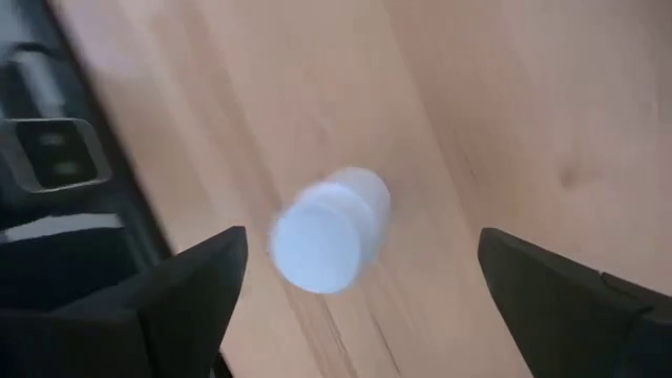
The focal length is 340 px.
width check, the white cap vs 6 cm: is it wider
A. Yes
B. No
Answer: B
Distance of the white cap from the lens?
A. 12.4 cm
B. 19.7 cm
C. 31.4 cm
D. 50.0 cm
Answer: A
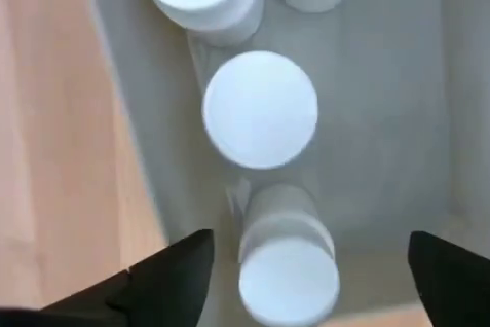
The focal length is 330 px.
Distance of the white cap located at 260,107 from the lens?
A. 40.1 cm
B. 10.1 cm
C. 20.1 cm
D. 80.1 cm
Answer: B
